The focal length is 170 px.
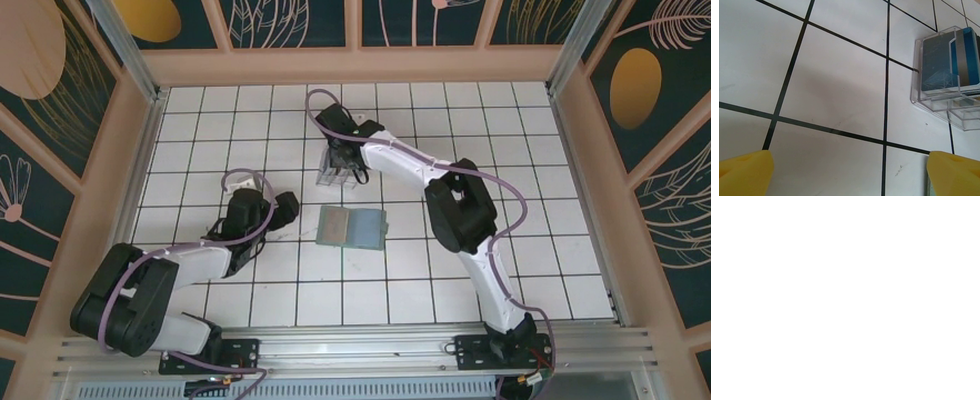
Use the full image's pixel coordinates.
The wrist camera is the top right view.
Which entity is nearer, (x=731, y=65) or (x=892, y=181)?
(x=731, y=65)

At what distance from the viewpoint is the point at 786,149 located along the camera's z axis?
0.119 meters

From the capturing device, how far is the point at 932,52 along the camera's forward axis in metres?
0.210

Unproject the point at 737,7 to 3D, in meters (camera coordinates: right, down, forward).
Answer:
(-0.093, -0.075, 0.137)

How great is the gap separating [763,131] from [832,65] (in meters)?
0.084

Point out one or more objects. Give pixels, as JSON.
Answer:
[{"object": "clear box", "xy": [949, 105]}]

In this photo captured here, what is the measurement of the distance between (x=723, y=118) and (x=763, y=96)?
28 mm

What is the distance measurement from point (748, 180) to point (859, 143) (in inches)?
3.57

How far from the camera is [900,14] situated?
0.244 m

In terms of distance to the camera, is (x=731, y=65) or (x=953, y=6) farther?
(x=953, y=6)

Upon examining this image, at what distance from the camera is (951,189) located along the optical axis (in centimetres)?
7.4

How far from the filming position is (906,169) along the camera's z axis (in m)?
0.159

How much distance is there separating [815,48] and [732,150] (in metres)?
0.106

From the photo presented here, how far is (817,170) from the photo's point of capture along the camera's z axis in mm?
123

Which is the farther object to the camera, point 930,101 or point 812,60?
point 930,101

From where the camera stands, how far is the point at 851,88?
0.161 metres

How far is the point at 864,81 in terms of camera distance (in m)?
0.172

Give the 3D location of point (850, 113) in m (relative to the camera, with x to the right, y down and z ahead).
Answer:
(0.001, 0.014, 0.152)
